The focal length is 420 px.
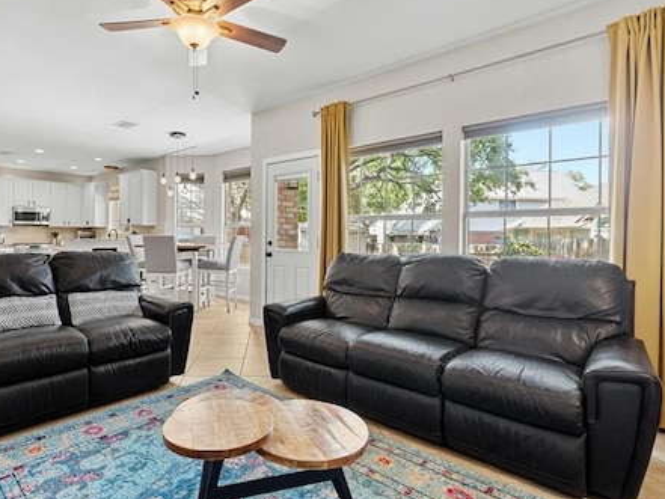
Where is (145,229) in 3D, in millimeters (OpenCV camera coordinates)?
(-3938, -411, 8233)

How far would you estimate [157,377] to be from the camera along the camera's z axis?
2.80 meters

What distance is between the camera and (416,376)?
234 centimetres

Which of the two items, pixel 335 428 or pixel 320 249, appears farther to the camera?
pixel 320 249

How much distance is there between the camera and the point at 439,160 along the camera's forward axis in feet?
12.5

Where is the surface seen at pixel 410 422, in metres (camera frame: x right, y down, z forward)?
(0.41, 0.94, 2.39)

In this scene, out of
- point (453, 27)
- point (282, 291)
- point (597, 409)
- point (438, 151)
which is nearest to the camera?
point (597, 409)

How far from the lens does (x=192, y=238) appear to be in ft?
24.6

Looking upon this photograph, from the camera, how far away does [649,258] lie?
9.02 feet

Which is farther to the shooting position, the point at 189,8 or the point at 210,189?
the point at 210,189

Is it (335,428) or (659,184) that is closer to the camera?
(335,428)

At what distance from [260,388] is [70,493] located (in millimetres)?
1452

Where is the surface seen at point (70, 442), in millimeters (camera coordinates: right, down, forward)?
(-1400, 1028, 2063)

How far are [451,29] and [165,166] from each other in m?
5.94

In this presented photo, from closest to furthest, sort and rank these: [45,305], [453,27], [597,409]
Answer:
[597,409], [45,305], [453,27]

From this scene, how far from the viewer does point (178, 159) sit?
7397mm

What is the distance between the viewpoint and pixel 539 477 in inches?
80.8

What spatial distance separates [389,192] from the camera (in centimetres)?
416

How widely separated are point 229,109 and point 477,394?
409cm

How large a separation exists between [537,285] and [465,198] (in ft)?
3.76

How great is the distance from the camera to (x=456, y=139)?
358cm

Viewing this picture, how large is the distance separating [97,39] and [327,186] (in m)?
2.36

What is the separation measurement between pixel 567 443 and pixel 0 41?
14.3 feet
